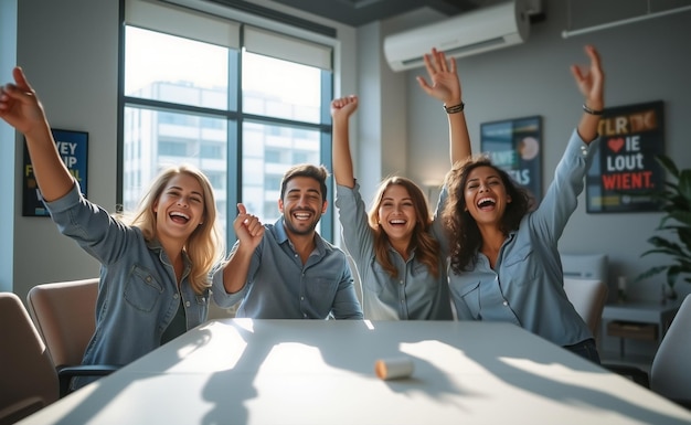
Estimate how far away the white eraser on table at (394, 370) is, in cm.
102.9
